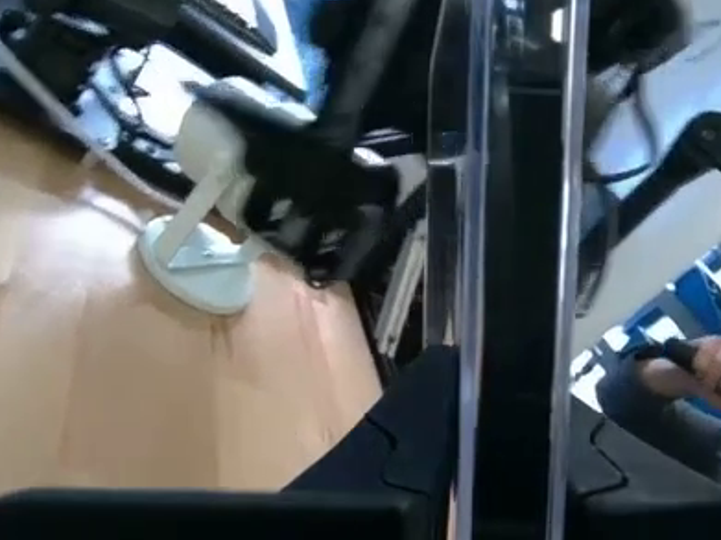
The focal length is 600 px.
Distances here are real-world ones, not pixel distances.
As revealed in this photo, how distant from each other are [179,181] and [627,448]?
53.9 centimetres

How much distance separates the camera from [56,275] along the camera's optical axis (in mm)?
407

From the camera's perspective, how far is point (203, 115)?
43.5 centimetres

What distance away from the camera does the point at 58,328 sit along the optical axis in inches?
14.79

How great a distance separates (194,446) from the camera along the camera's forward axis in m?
0.381

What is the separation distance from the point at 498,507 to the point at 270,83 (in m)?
0.839

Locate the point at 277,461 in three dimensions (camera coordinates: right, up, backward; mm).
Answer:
(-57, -133, -419)

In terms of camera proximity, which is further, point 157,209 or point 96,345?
point 157,209

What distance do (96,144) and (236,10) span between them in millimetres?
445

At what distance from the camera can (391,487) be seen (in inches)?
2.29

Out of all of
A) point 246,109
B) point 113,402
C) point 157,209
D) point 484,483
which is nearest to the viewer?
point 484,483

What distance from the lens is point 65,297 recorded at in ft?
1.302

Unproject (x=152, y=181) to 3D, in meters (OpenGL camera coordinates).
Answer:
(-0.187, 0.080, -0.546)

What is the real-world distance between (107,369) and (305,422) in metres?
0.157

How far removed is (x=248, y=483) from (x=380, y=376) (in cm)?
23.2

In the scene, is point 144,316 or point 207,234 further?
point 207,234

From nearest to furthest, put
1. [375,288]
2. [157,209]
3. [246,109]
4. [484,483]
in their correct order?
[484,483] → [246,109] → [157,209] → [375,288]

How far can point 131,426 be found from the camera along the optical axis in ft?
1.187

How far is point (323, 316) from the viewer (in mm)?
608

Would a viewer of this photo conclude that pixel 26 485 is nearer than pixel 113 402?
Yes

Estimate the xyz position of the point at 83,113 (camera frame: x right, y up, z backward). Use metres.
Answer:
(-0.236, 0.134, -0.518)

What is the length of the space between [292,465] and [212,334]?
0.119 metres

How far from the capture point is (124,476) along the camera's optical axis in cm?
33.5
